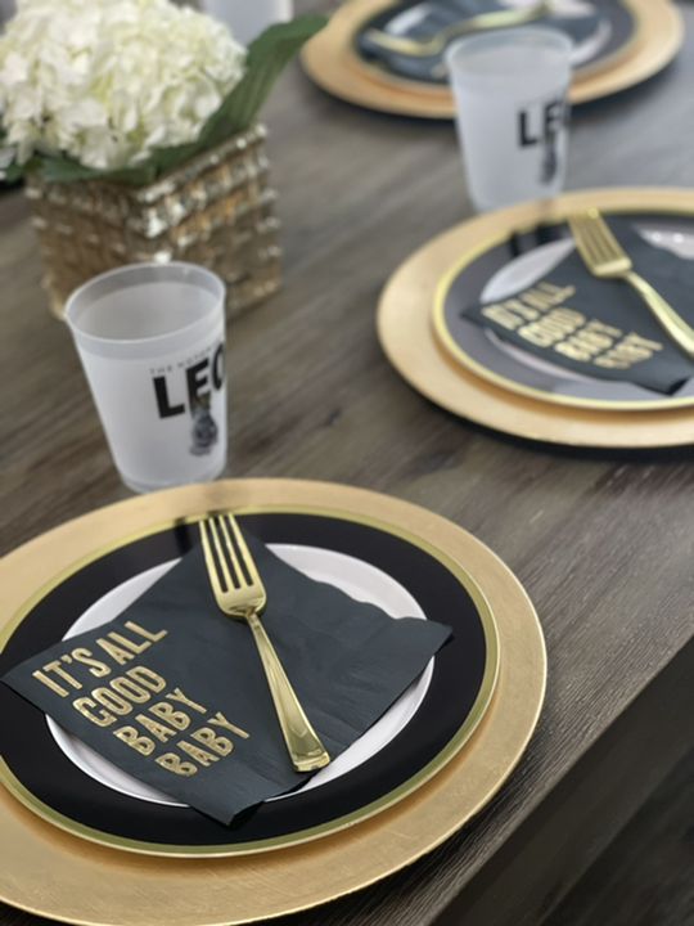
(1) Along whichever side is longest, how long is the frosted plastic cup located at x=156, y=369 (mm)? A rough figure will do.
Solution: 131mm
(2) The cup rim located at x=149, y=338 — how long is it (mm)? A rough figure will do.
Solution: 97mm
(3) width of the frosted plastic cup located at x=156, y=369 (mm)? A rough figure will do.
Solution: 80mm
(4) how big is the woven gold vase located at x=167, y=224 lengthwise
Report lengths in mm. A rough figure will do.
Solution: 156mm
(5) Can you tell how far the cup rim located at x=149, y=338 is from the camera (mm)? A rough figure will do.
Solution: 1149mm
